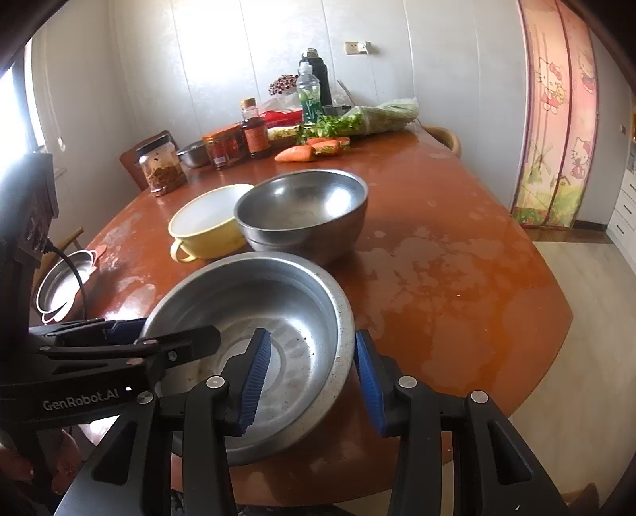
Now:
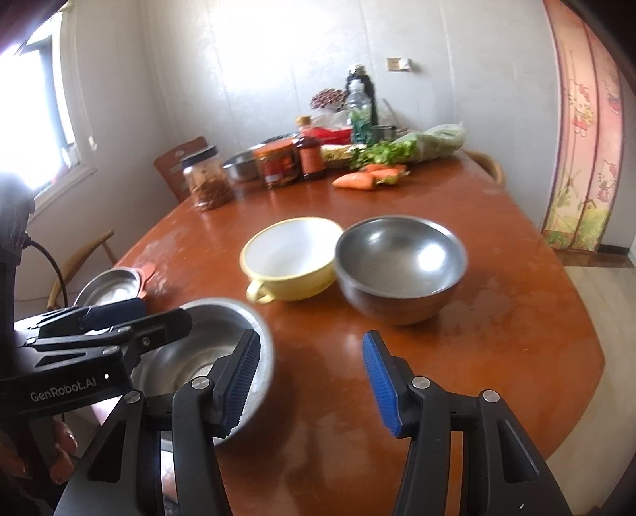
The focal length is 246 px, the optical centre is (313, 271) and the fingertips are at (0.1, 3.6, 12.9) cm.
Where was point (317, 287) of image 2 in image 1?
[230, 241]
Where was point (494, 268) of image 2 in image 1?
[427, 218]
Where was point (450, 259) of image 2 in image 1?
[351, 195]
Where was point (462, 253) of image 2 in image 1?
[365, 189]
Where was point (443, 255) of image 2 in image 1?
[345, 194]
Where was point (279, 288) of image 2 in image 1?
[196, 245]
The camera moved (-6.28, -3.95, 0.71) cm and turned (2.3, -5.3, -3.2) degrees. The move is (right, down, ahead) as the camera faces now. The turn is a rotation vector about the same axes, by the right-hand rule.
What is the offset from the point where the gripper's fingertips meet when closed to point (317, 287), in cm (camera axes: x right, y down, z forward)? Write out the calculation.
Match in image 1: (230, 241)
Lens distortion: small
Corrected for the turn = (230, 241) rotated by (-2.3, 5.3, 3.2) degrees = (256, 248)
Disparity in x = 256 − 317 = -61 px
Pixels from centre = 256 − 313 = -57 px
Depth = (focal length × move right − pixels from centre × move ahead) ÷ disparity = (246 × (-6.28) − (-57) × 0.71) ÷ (-61) = (-1544.88 − (-40.47)) ÷ (-61) = -1504.41 ÷ (-61) = 24.7 cm
Right of the camera = (x − centre x) × depth ÷ focal length = (317 − 313) × 24.7 ÷ 246 = 0.4 cm
Down from the camera = (y − centre y) × depth ÷ focal length = (287 − 271) × 24.7 ÷ 246 = 1.6 cm
From the fingertips = (right, down, depth) − fingertips = (0.4, 1.6, 24.7) − (0.1, 3.6, 12.9) = (0.3, -2.0, 11.8) cm
Between the fingers? no
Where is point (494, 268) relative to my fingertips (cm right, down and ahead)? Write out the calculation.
Match in image 1: (427, 218)
Lens distortion: too large to triangulate
Depth ≈ 24.1 cm
Right of the camera ≈ 22.1 cm
Down from the camera ≈ -0.4 cm
From the fingertips = (right, down, depth) − fingertips = (22.1, -0.4, 24.1) − (0.1, 3.6, 12.9) = (22.0, -4.0, 11.2) cm
Between the fingers? no
